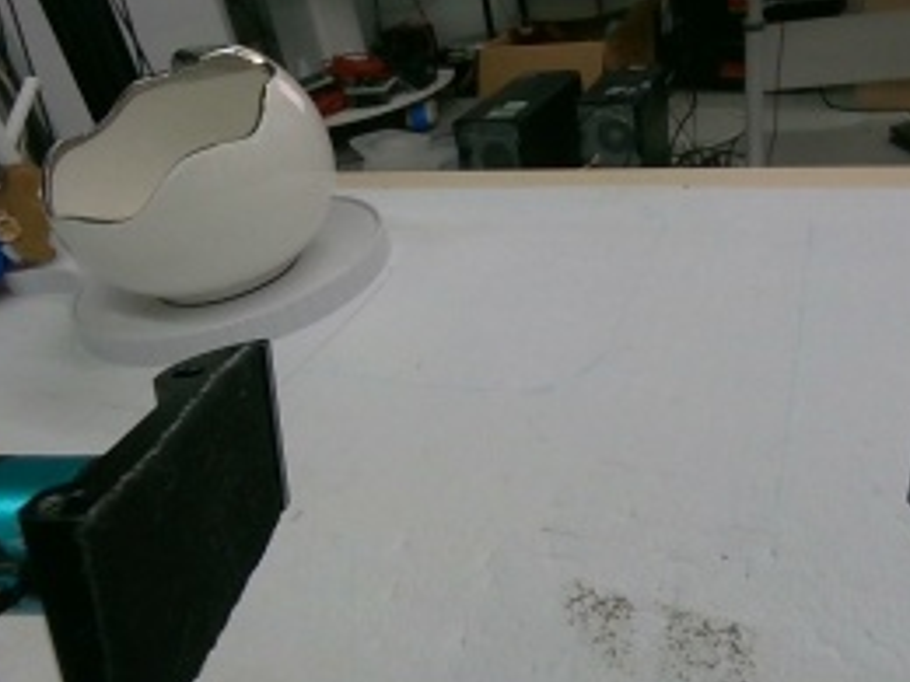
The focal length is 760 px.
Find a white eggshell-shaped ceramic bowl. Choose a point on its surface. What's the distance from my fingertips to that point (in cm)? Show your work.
Where the fingertips would meet: at (578, 392), depth ≈ 11.2 cm
White eggshell-shaped ceramic bowl: at (190, 187), depth ≈ 31.5 cm
Ahead = object depth - fingertip depth = 31.5 - 11.2 = 20.3 cm
Right of the fingertips ≈ -14.5 cm
Down from the fingertips ≈ -7.3 cm
Straight-line distance = √(ahead² + right² + down²) = √(20.3² + (-14.5)² + (-7.3)²) = 26.0 cm
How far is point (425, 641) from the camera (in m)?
0.203
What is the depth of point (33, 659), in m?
0.219
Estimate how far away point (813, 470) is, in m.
0.233
